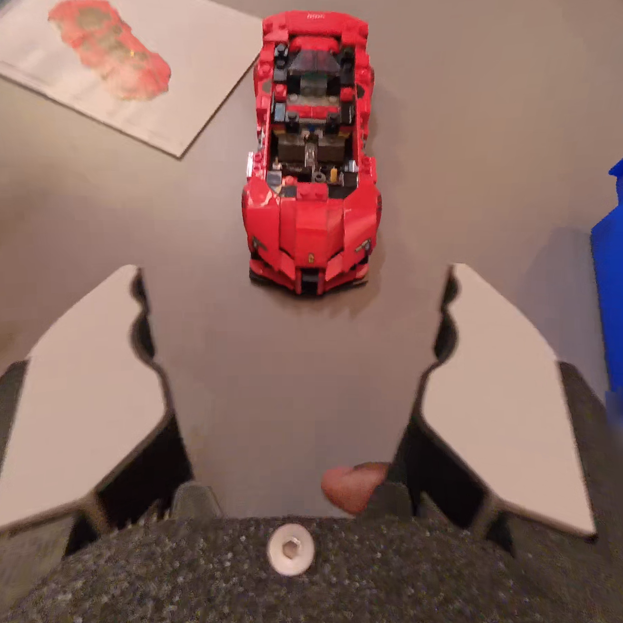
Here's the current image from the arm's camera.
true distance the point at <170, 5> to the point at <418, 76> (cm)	19
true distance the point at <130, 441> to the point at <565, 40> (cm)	37
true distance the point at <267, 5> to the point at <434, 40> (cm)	12
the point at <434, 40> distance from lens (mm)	264
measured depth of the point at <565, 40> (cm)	27
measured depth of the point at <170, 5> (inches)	10
